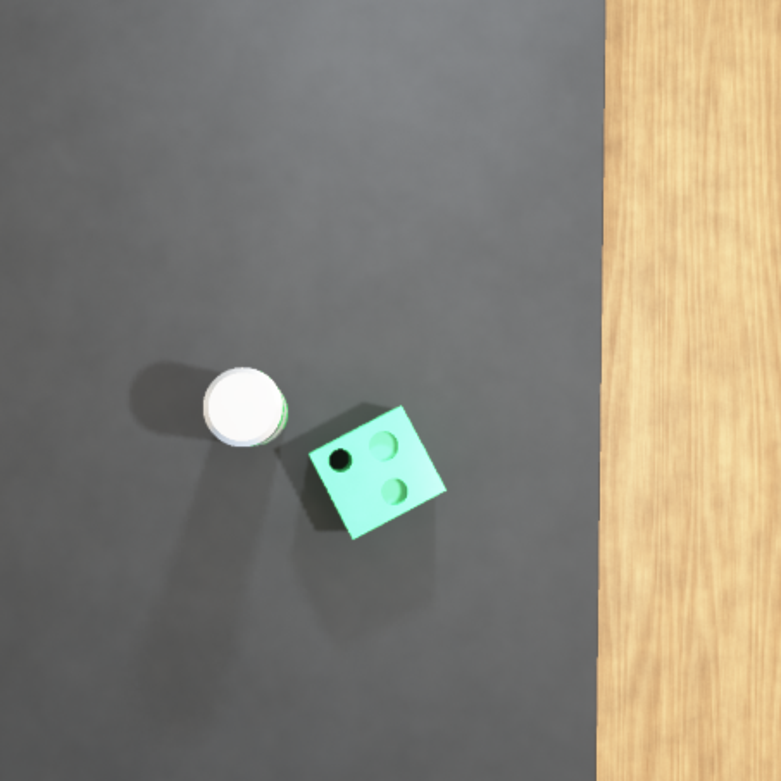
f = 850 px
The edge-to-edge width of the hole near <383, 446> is 1 inch.
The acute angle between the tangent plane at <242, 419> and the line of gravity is 90°.
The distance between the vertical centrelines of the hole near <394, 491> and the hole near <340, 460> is 2 inches.
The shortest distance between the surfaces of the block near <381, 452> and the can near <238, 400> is 1 inch.
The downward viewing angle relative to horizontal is 84°.
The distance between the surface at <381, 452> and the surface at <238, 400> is 5 inches.
